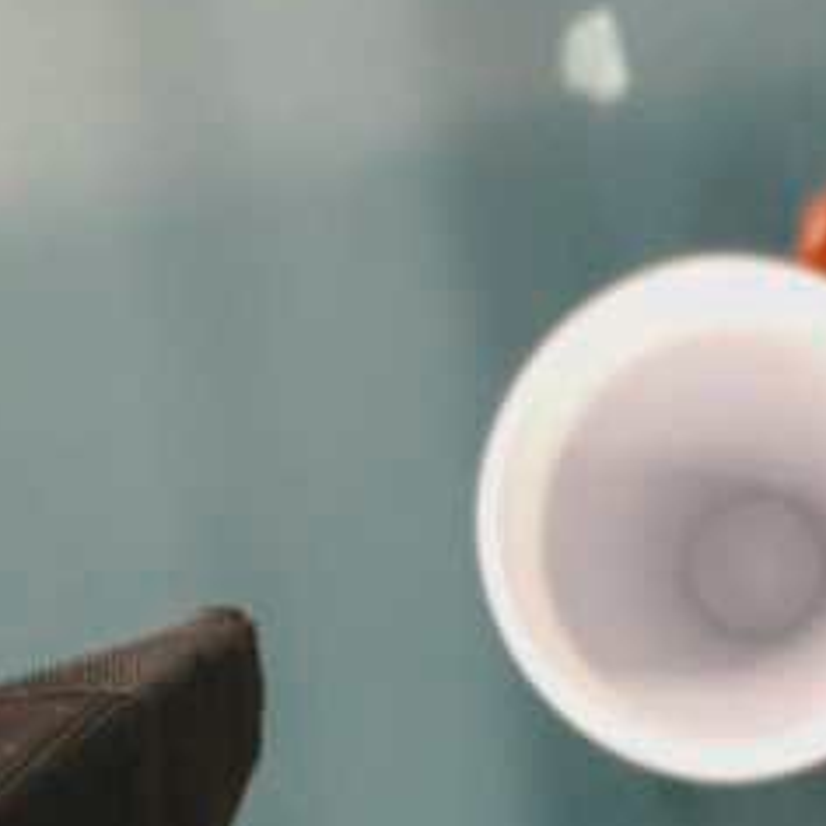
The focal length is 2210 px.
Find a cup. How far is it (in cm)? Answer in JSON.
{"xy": [726, 498], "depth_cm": 41.3}
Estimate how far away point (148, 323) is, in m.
0.44
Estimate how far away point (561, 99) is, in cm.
43.5
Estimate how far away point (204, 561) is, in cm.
43.6
